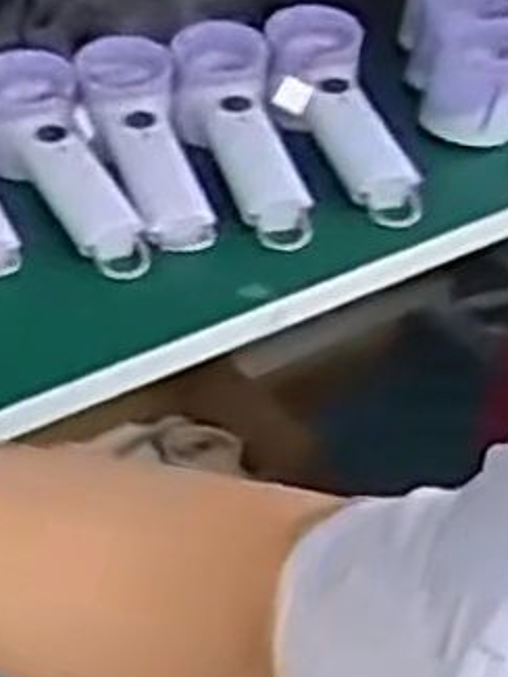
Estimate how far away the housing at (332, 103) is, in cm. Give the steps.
Edge pixels: (296, 5), (384, 227)
Physical span: about 15.6 cm
Span in pixels = sqrt((384 - 296)^2 + (227 - 5)^2) = 239 px
Focal length: about 1320 px
Distance = focal length * physical span / span in pixels = 1320 * 15.6 / 239 = 86.2 cm
